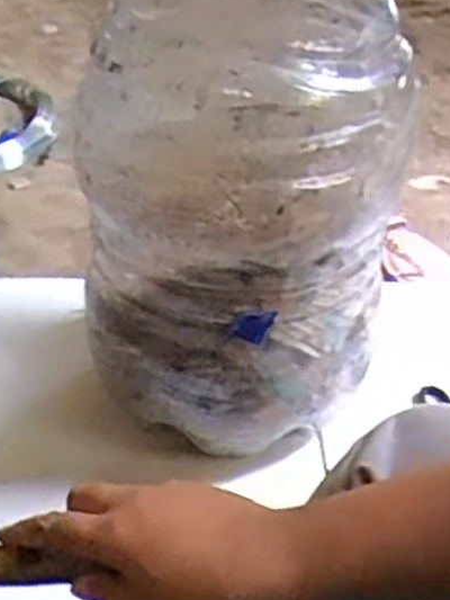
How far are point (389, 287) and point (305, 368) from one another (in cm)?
33.0

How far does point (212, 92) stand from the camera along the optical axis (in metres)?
0.488

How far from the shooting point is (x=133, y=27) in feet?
1.655

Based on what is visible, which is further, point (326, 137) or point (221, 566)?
point (326, 137)

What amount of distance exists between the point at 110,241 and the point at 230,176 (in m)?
0.119

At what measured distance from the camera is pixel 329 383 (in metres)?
0.633

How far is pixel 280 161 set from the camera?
0.507 m

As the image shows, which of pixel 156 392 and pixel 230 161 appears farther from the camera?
pixel 156 392

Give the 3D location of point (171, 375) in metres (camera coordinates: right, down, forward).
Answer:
(-0.039, 0.055, 0.613)

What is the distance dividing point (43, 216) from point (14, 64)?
619 mm

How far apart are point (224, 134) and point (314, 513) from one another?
23.1 centimetres

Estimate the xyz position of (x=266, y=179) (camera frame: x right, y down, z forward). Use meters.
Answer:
(0.025, -0.073, 0.510)

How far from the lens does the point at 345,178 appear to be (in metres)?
0.532

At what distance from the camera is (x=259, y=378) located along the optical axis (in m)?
0.600

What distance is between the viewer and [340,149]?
1.716ft

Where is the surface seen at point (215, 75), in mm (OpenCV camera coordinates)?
(-6, -129, 486)

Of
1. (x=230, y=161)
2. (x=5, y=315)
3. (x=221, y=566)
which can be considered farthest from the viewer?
(x=5, y=315)

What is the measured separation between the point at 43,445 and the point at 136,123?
1.004ft

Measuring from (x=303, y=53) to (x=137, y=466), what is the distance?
355mm

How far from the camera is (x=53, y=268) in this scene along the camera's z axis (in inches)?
42.10

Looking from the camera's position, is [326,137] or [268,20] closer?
[326,137]

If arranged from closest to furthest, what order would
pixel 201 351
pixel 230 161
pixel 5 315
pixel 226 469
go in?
pixel 230 161, pixel 201 351, pixel 226 469, pixel 5 315

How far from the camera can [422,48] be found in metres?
1.794
